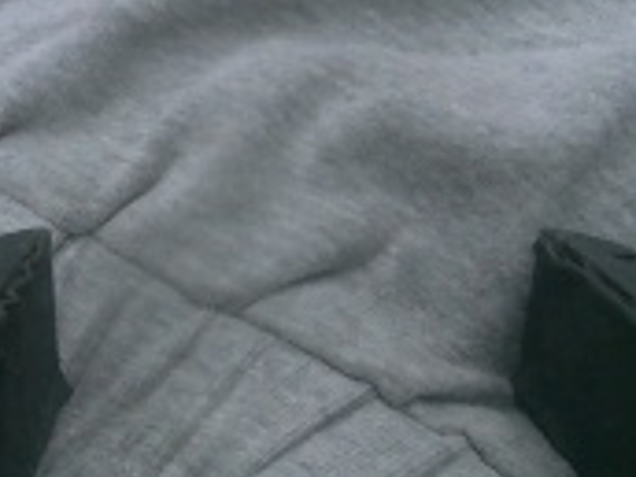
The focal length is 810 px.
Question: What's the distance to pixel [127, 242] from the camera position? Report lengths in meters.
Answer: It's 0.112 meters away.

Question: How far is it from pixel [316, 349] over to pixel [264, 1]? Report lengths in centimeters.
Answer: My estimate is 5.7 centimeters.

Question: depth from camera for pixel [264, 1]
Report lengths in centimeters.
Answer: It's about 12.6 centimeters away.

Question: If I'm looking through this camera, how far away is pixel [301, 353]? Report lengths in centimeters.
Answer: Its depth is about 10.2 centimeters.

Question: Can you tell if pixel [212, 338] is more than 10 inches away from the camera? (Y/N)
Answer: N

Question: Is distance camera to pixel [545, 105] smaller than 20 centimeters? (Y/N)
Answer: Y

